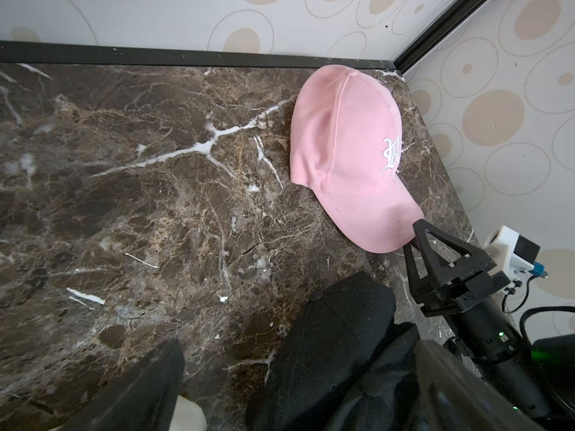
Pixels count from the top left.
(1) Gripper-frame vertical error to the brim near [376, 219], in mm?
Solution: 67 millimetres down
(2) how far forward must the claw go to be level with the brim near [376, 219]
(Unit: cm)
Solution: 22.9 centimetres
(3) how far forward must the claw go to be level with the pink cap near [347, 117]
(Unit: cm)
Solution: 23.5 centimetres
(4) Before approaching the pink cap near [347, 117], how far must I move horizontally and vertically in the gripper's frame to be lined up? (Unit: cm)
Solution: 5.8 centimetres to the right / 5.5 centimetres up
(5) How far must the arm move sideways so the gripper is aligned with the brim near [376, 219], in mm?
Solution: 107 millimetres to the right
